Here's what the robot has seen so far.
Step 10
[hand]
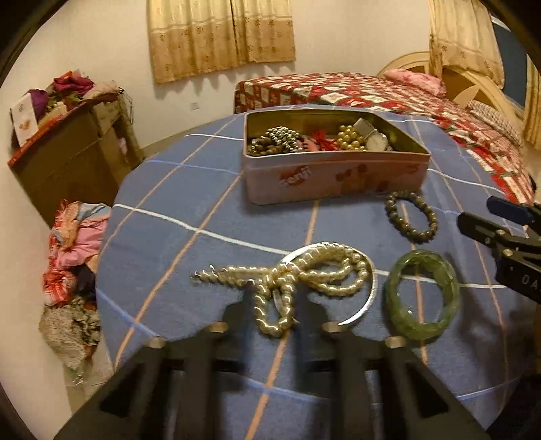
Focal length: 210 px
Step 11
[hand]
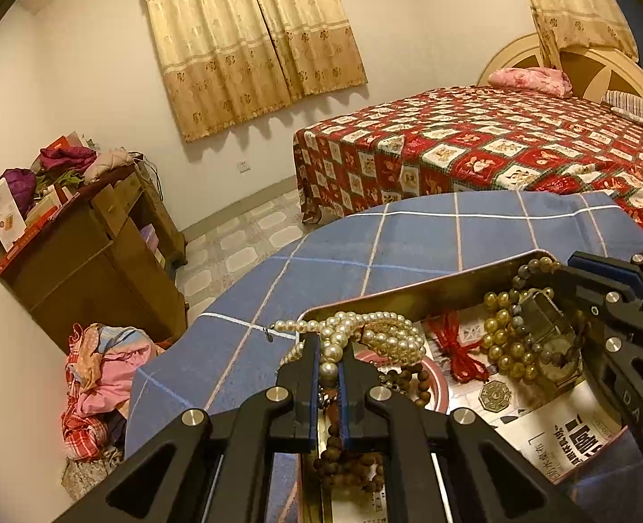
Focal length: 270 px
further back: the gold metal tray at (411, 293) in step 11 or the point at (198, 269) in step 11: The point at (198, 269) in step 11.
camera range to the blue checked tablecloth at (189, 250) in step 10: 15 cm.
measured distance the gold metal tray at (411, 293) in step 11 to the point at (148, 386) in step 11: 25 cm.
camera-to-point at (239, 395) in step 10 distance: 8 cm.
